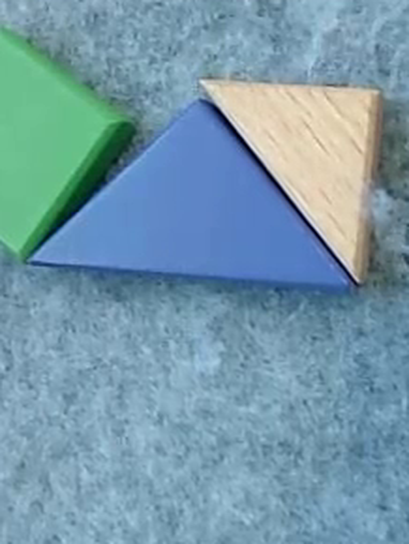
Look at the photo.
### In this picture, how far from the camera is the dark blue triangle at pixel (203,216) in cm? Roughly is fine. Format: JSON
{"value_cm": 16}

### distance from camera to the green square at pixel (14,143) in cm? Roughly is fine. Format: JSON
{"value_cm": 17}

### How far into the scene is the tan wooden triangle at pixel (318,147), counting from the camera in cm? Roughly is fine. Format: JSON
{"value_cm": 15}

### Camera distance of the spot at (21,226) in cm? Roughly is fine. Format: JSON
{"value_cm": 17}

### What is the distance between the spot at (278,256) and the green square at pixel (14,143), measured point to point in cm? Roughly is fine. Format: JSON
{"value_cm": 6}

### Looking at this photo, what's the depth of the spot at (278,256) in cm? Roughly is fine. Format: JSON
{"value_cm": 15}

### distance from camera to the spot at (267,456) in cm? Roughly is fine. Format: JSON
{"value_cm": 16}

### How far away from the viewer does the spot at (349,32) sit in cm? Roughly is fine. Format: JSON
{"value_cm": 16}

